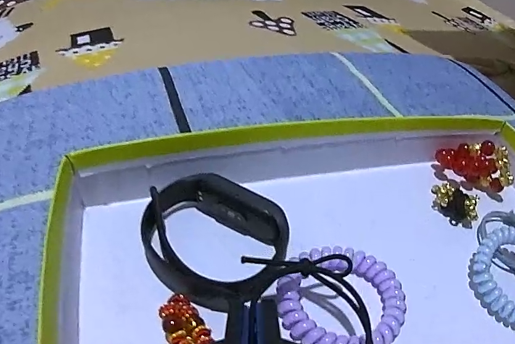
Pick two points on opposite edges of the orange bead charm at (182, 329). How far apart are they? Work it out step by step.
True span ~ 1.5 cm
Endpoints: (166, 340), (201, 317)
Span in pixels = sqrt((201 - 166)**2 + (340 - 317)**2) = 42 px
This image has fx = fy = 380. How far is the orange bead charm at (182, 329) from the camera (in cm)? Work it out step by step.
Distance = focal length * true span / span in pixels = 380 * 1.5 / 42 = 13.6 cm
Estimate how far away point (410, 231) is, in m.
0.183
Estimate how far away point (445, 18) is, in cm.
76.9
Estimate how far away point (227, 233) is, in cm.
17.4
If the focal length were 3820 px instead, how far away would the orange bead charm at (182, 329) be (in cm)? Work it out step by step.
Distance = focal length * true span / span in pixels = 3820 * 1.5 / 42 = 136.4 cm
